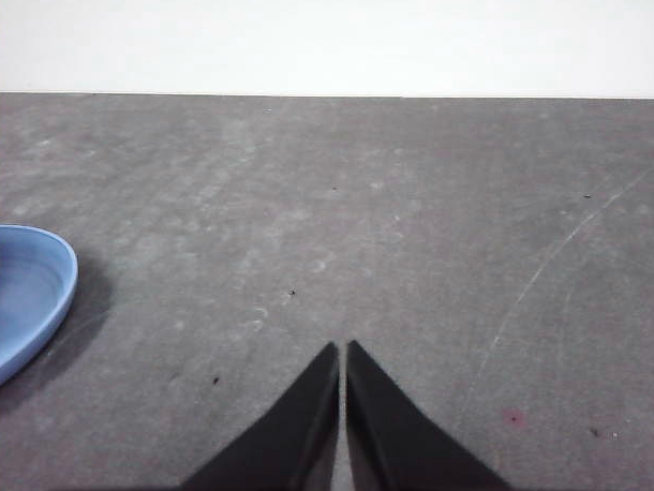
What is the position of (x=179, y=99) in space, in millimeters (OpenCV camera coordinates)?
(-217, -216, 720)

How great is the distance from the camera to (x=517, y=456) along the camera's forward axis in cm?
22.6

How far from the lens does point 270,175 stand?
0.49 meters

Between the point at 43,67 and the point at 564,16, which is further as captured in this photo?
the point at 43,67

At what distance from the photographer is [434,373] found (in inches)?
10.56

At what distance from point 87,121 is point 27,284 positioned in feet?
1.23

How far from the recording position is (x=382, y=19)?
2.085 feet

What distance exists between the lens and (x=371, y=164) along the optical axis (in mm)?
505

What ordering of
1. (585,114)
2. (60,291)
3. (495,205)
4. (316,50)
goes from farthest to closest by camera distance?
(316,50)
(585,114)
(495,205)
(60,291)

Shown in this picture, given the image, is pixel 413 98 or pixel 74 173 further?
pixel 413 98

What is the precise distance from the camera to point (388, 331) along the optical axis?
0.973 feet

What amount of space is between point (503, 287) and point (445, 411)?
0.11 m

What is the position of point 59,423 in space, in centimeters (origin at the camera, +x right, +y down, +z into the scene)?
(-13.7, 9.1, 25.3)

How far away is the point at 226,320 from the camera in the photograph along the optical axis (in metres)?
0.31

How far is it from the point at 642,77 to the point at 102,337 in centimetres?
69.5

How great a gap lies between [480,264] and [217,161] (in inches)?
12.16

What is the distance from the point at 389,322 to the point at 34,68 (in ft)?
2.40

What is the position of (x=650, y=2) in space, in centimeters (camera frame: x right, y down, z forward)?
(39.5, -29.7, 57.6)

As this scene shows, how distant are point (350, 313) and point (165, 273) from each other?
14.2cm

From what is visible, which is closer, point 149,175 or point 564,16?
point 149,175

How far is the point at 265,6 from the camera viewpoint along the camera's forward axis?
2.131ft

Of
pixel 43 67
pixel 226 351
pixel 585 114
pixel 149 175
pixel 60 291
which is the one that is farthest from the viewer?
pixel 43 67

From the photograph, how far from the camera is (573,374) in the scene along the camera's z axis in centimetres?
26.4
